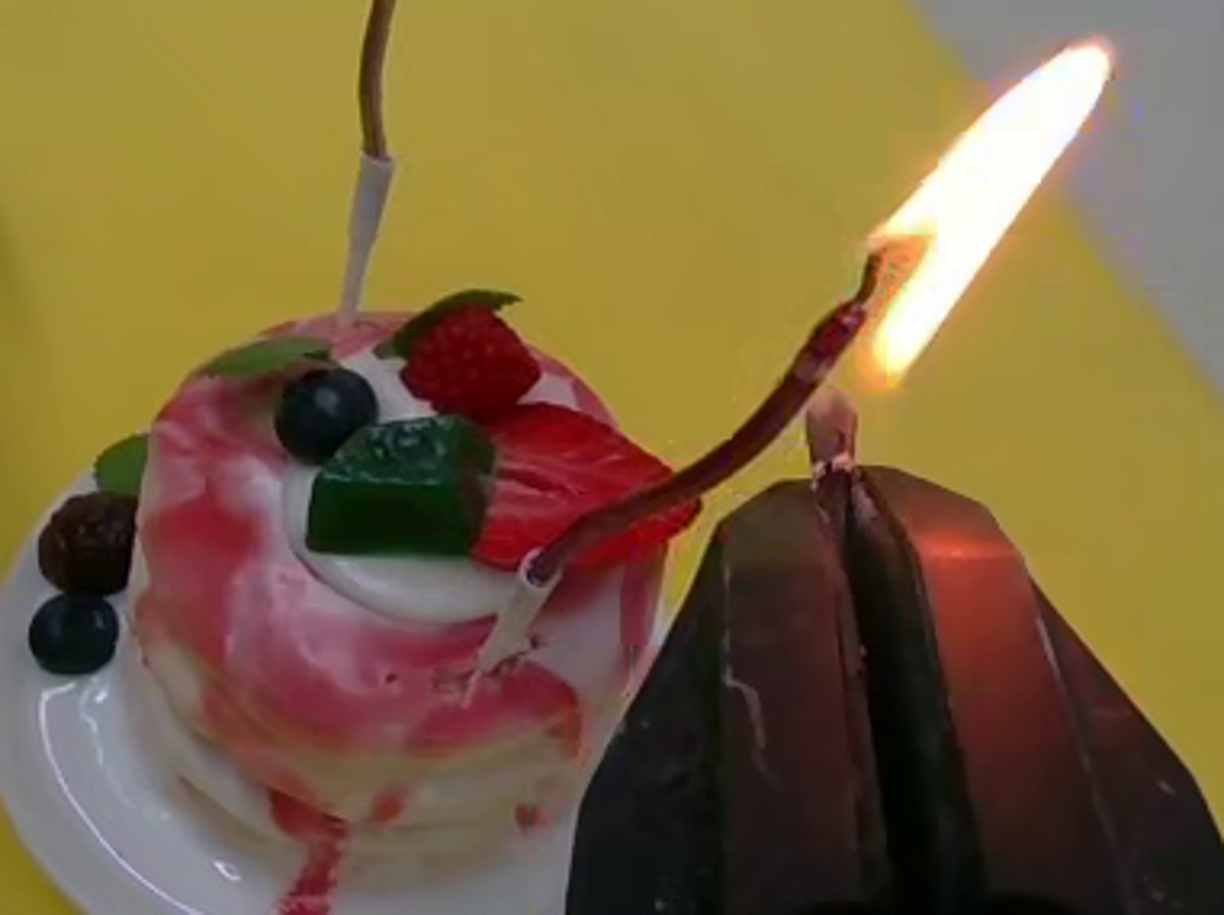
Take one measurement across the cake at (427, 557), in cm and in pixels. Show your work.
Physical size ~ 9.0 cm
Opposite edges: (166, 759), (611, 416)
Size in the image = sqrt((611 - 166)**2 + (759 - 416)**2) = 562 px
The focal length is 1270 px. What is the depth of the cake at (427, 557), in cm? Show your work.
Depth = focal length * physical size / size in the image = 1270 * 9.0 / 562 = 20.3 cm
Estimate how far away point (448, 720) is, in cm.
18.8
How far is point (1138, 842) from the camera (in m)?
0.063
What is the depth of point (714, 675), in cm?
7.1
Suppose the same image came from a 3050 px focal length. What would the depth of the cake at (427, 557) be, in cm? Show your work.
Depth = focal length * physical size / size in the image = 3050 * 9.0 / 562 = 48.8 cm
